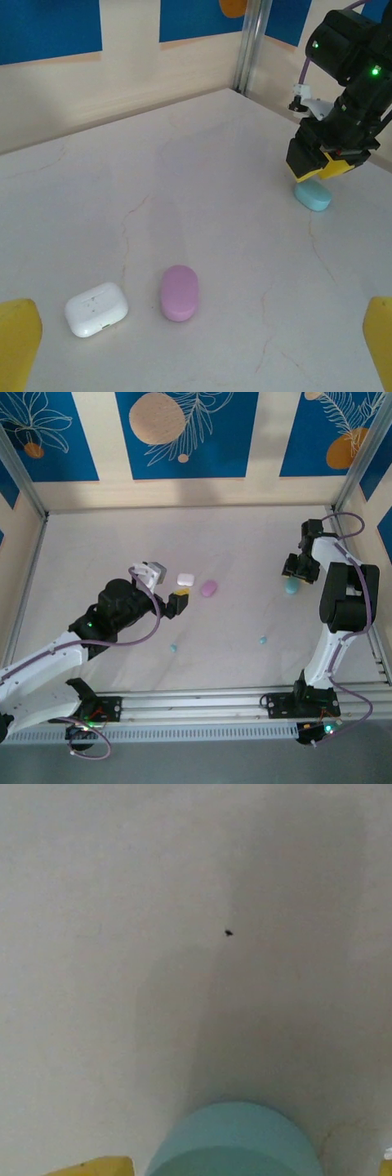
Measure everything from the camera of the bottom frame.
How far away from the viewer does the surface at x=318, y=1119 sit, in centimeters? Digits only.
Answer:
11.5
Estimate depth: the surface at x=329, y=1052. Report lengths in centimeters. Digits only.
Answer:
11.1
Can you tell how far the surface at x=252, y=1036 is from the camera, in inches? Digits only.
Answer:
4.4
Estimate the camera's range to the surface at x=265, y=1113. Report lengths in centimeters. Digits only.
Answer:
10.9
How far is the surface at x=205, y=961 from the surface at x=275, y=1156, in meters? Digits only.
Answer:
0.044
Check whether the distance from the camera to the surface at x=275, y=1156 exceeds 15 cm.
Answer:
no
